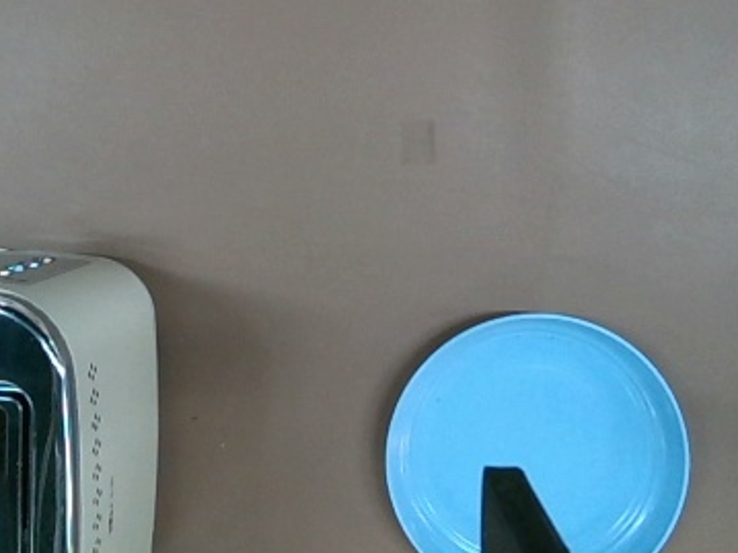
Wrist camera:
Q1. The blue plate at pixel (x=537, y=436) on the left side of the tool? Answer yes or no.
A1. no

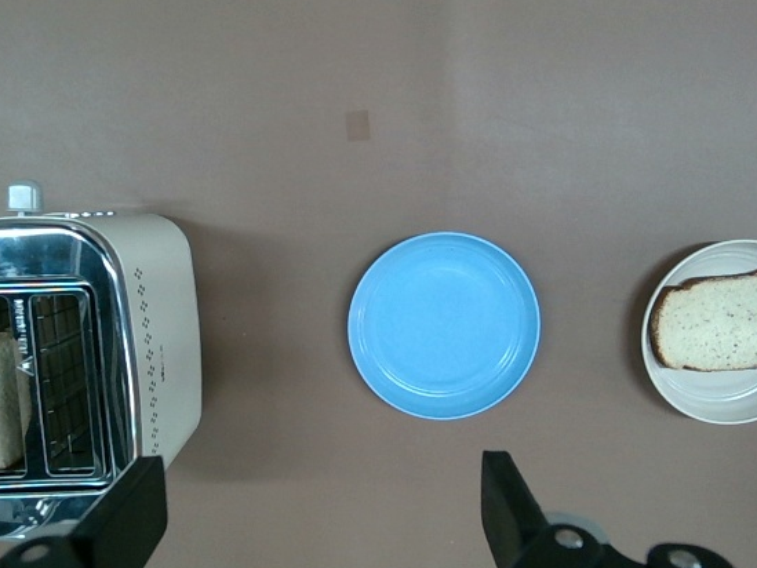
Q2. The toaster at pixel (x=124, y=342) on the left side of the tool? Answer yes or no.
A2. yes

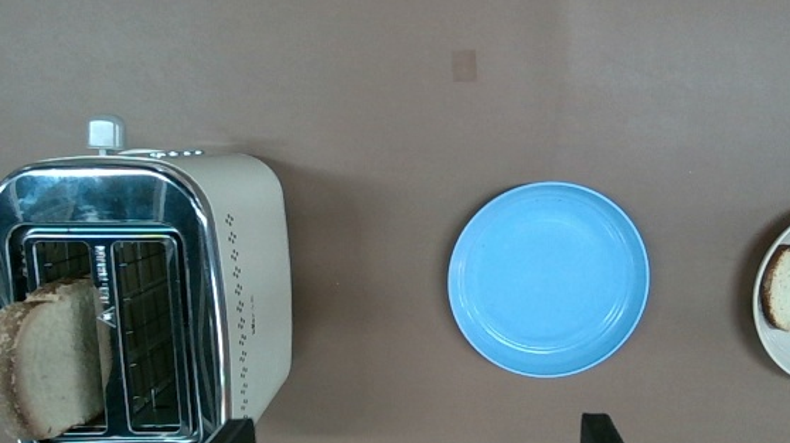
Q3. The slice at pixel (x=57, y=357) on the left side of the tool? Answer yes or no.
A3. yes

